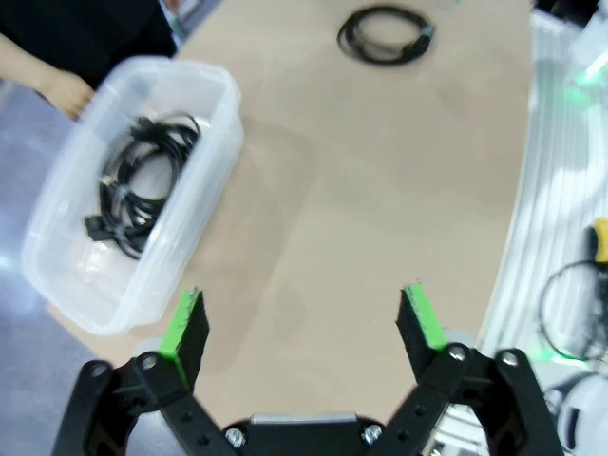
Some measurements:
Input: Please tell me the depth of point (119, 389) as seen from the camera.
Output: 8.8 cm
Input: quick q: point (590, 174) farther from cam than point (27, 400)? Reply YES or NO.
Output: NO
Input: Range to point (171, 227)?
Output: 34.2 cm
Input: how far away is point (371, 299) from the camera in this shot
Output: 39.5 cm
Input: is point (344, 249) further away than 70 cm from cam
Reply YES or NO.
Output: NO
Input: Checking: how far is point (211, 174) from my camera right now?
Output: 39.1 cm
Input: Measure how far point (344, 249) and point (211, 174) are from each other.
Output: 18.3 cm
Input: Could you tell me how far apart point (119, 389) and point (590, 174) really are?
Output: 80.7 cm
